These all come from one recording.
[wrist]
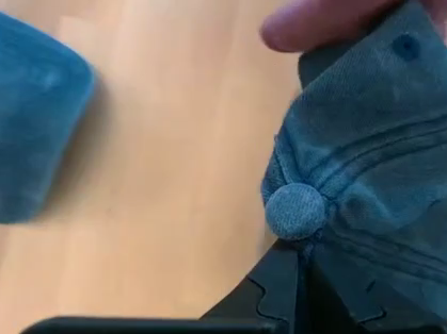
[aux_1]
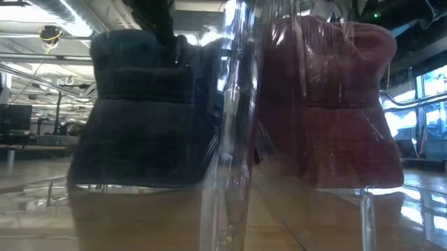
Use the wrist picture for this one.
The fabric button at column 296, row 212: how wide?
1.6 centimeters
